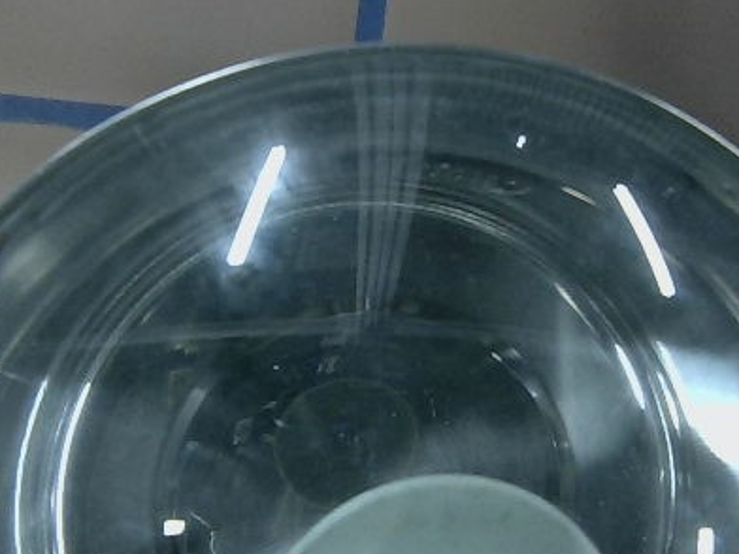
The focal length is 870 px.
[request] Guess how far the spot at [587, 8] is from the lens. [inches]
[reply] Approx. 13 inches.
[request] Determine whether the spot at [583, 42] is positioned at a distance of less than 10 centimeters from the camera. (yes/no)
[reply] No.
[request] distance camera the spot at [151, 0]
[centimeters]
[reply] Approx. 31 centimeters.
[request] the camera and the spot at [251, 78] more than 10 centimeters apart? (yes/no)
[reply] Yes.
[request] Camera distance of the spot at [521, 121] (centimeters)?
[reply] Approx. 21 centimeters.
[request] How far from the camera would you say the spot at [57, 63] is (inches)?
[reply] Approx. 12 inches.
